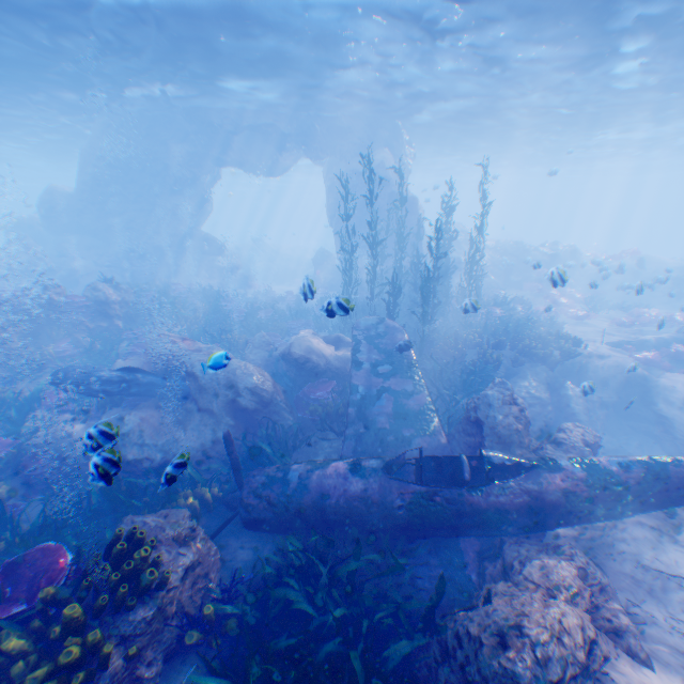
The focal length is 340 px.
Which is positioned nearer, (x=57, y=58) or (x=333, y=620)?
(x=333, y=620)

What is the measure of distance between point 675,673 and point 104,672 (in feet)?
22.7

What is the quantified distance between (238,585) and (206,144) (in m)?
27.1

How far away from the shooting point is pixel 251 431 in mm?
9625

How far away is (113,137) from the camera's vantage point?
24.0 m

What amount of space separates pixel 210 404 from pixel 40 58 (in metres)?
18.1

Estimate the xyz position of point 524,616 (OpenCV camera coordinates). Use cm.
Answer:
(220, 331, 412)

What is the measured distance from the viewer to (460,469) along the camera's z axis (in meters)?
6.18

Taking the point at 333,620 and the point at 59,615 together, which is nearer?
the point at 333,620

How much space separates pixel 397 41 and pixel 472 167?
126ft

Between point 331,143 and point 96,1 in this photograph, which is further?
point 331,143

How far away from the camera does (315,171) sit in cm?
5025

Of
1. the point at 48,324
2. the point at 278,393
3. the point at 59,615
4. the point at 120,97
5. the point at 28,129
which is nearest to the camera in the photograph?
the point at 59,615

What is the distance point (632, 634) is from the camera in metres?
4.41

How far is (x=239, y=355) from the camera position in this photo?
15227mm

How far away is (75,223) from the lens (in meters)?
26.9

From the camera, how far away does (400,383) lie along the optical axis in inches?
393

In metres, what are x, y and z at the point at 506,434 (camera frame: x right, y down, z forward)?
(3.58, 2.02, 7.47)

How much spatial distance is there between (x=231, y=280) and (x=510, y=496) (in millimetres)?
29160

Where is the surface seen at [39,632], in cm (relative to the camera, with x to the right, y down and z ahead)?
(-368, 352, 415)

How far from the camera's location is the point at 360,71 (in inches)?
653

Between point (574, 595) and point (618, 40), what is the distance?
19.8 metres

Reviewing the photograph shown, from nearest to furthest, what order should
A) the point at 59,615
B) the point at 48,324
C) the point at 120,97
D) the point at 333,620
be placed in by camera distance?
the point at 333,620 → the point at 59,615 → the point at 48,324 → the point at 120,97
